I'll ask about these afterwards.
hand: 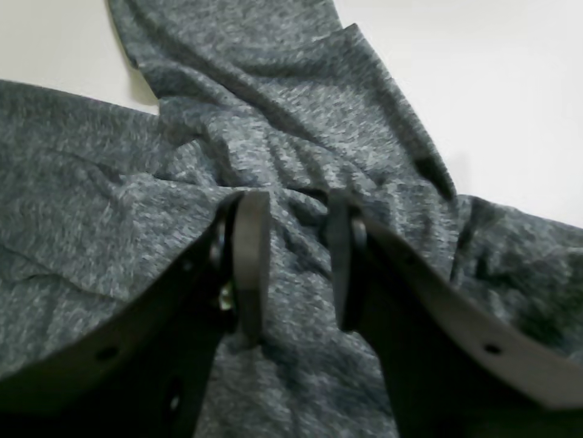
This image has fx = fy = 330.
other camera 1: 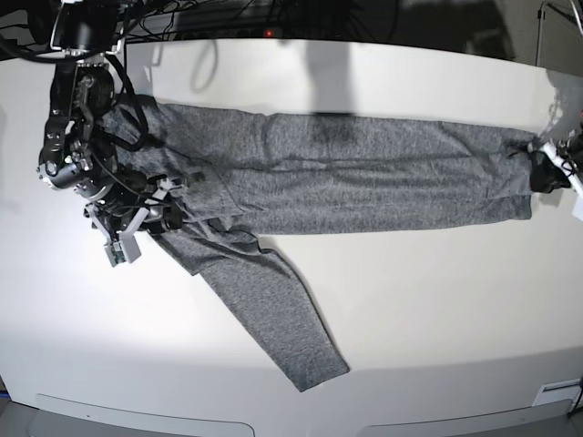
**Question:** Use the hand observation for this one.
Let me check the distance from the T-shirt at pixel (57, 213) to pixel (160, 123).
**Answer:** 84mm

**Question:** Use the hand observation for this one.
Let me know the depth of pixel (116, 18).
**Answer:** 223mm

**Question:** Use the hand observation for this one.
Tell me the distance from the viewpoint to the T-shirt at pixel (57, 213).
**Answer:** 206mm

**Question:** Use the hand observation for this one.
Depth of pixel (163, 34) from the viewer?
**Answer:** 213mm

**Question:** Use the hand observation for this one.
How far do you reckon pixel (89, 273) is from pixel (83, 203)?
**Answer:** 43mm

